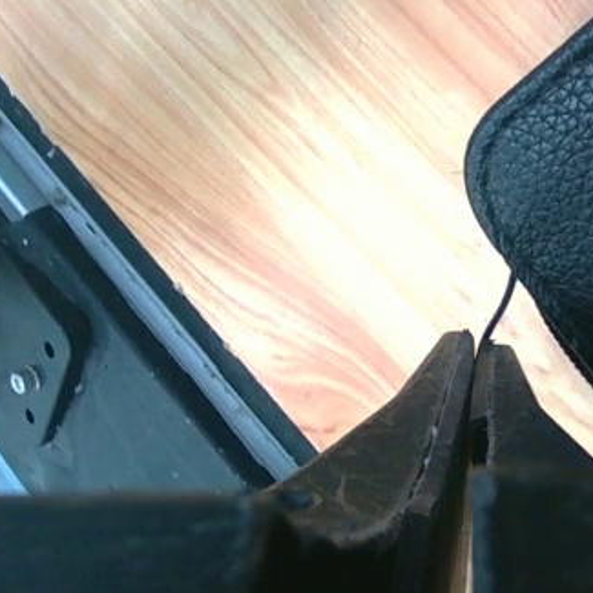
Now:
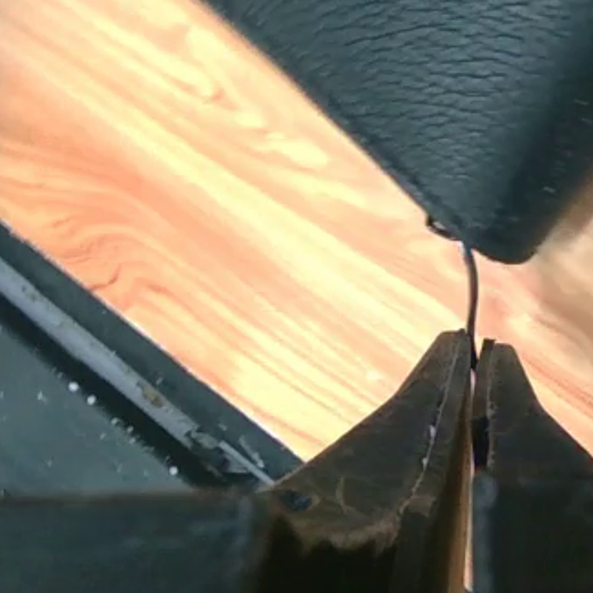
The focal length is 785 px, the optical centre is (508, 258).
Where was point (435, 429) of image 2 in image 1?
on the gripper
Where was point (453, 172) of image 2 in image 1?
out of view
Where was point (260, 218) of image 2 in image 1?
hidden
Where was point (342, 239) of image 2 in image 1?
out of view
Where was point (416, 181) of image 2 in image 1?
out of view
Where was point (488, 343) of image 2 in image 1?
on the gripper
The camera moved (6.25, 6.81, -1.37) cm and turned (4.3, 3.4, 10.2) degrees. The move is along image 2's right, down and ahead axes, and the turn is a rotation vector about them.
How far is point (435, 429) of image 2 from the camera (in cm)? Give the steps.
Match in image 1: it moves with the camera, so can't triangulate
Depth by eye ~ 9.7 cm
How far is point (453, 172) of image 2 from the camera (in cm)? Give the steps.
Match in image 1: out of view, so can't triangulate
Depth by eye ~ 14.8 cm
